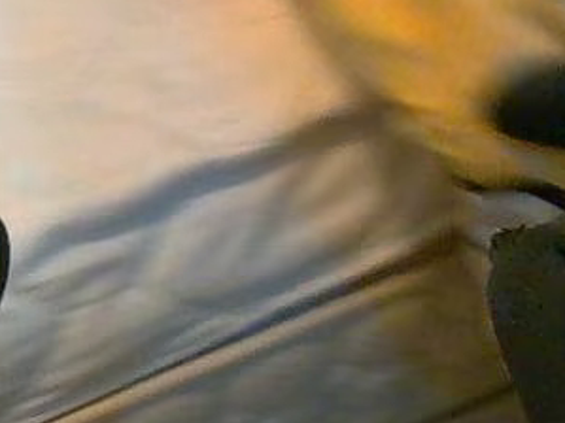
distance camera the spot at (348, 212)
Approximately 40.0 cm.

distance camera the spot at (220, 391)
Approximately 43.7 cm.

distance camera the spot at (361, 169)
Approximately 39.4 cm.

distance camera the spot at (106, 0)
Approximately 42.1 cm.

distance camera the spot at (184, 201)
Approximately 36.4 cm.

